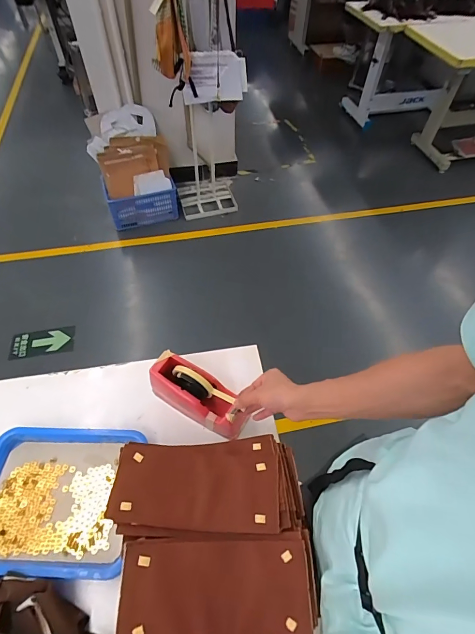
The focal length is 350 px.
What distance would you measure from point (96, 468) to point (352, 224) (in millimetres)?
1900

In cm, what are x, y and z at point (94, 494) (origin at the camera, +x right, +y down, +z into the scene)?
(-24.9, 30.8, 60.3)

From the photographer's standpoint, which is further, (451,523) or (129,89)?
(129,89)

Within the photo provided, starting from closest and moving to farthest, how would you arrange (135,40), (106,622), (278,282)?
1. (106,622)
2. (135,40)
3. (278,282)

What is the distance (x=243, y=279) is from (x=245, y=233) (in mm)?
335

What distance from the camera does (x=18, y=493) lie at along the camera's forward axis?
0.599 m

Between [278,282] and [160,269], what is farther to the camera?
[278,282]

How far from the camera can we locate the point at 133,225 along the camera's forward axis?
6.241 feet

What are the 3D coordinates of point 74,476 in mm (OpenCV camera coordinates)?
(-290, 284, 616)

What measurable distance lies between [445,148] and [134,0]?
1.993 meters

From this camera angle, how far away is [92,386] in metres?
0.725

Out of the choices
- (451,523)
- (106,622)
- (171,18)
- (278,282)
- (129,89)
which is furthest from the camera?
(278,282)

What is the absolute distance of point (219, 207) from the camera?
200.3 centimetres

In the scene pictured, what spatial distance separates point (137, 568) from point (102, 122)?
6.123 feet

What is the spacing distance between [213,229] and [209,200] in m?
0.199

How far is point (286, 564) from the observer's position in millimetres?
481

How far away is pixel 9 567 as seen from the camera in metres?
0.519

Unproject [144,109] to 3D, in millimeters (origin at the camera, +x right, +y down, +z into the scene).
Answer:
(-459, -1028, 1721)

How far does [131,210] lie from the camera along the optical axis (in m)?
1.841

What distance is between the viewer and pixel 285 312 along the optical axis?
7.817 feet

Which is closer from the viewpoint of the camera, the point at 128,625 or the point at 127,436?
the point at 128,625

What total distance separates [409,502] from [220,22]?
1.718 m

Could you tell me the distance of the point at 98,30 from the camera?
149.8 cm
